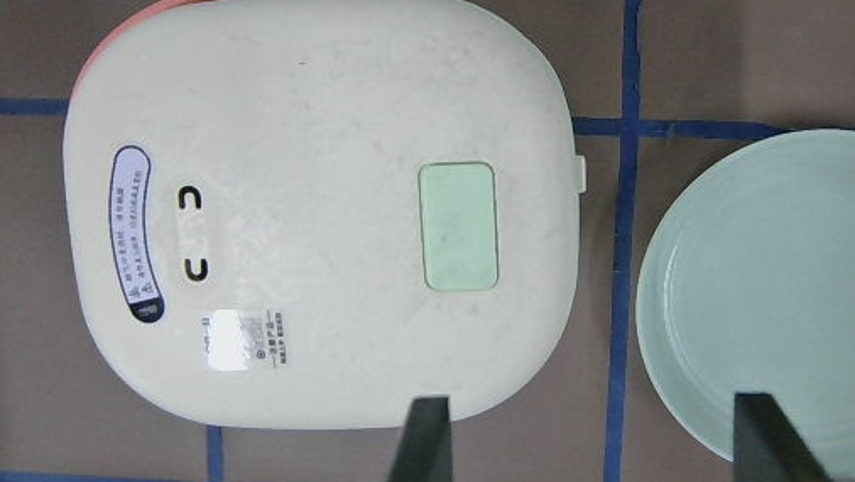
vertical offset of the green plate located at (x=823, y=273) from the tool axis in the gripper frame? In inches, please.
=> Down by 1.6 in.
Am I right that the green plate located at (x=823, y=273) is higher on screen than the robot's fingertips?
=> Yes.
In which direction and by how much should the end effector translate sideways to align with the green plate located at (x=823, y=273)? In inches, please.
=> Right by 5.9 in.
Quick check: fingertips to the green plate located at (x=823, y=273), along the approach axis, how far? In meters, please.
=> ~0.278 m.
